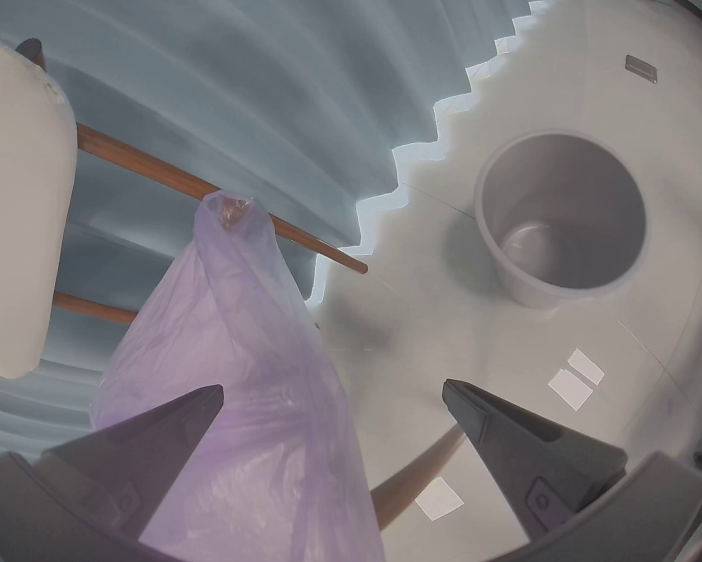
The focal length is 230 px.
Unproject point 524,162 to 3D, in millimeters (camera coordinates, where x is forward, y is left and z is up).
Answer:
(276, -258, 168)

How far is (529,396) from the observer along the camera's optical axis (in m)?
0.354

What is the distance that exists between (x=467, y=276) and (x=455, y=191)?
21.8cm

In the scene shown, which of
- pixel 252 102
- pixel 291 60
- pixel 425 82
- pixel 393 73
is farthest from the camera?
pixel 425 82

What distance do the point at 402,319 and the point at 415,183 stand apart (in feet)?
1.200

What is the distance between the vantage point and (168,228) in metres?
0.336

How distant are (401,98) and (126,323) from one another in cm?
74.8

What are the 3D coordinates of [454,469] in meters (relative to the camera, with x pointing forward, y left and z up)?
(0.380, -0.215, -0.378)

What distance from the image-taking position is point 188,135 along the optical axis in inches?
9.89

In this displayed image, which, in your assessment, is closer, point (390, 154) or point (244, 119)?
point (244, 119)

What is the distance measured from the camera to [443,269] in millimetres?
512

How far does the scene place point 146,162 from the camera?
0.186 metres

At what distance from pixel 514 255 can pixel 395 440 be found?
467 mm

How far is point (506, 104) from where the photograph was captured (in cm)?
49.2

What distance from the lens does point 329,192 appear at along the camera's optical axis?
0.528 meters

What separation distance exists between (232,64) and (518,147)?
1.455ft

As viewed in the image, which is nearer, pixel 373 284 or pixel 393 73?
pixel 393 73

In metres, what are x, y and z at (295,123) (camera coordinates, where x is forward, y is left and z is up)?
(0.381, 0.101, 0.300)

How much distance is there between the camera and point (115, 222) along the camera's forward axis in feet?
0.839

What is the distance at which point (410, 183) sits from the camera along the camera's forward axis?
61.1cm

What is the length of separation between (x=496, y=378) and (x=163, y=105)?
2.303 ft

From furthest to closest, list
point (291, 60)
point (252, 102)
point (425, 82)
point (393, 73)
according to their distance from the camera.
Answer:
point (425, 82) → point (393, 73) → point (252, 102) → point (291, 60)

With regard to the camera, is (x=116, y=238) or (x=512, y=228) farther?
(x=512, y=228)
